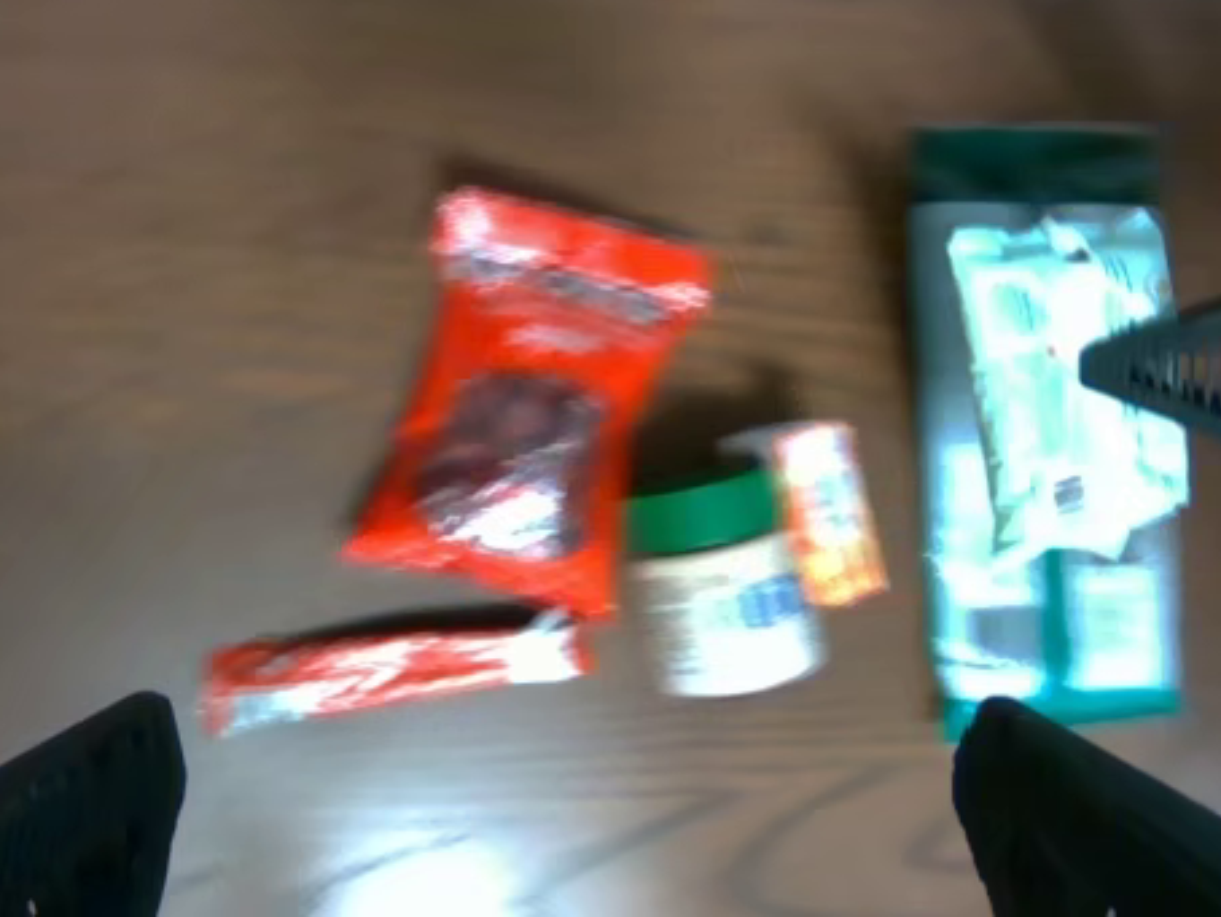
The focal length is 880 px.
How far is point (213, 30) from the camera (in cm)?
35.2
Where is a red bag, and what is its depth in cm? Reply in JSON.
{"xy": [576, 294], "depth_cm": 35.5}
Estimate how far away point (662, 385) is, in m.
0.395
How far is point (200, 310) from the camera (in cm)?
34.9
